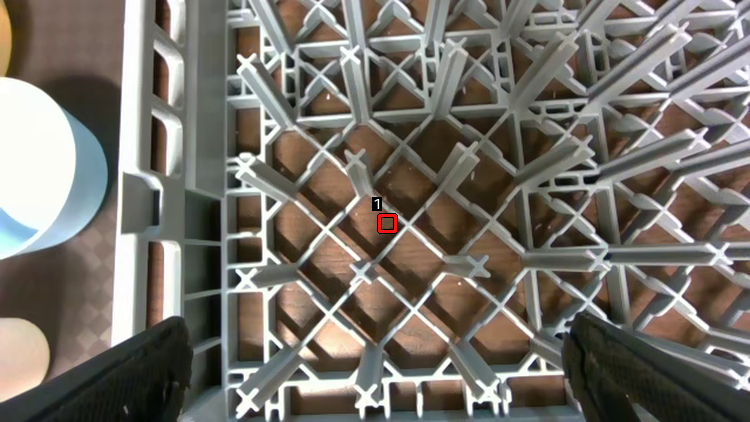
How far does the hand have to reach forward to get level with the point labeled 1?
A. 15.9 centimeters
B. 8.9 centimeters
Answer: A
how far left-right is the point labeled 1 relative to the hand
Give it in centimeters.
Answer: right 1.0 centimeters
